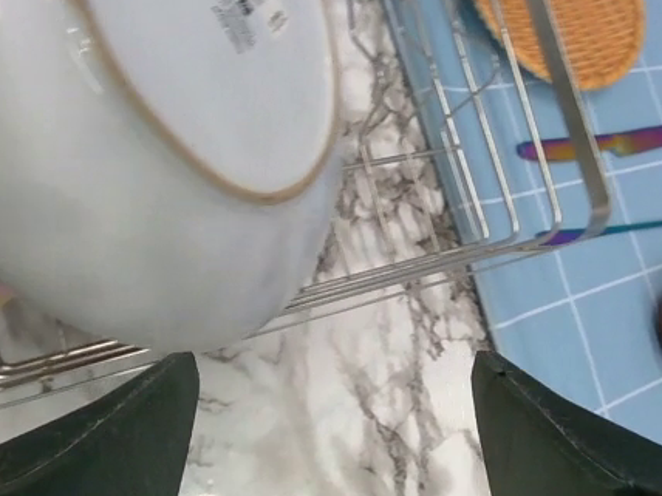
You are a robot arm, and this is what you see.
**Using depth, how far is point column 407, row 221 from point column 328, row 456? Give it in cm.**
16 cm.

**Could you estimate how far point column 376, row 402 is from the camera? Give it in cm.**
36 cm.

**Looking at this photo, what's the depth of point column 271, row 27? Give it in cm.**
21 cm.

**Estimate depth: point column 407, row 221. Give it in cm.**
39 cm.

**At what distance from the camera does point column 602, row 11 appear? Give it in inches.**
19 in.

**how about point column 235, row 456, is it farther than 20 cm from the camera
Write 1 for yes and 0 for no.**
1

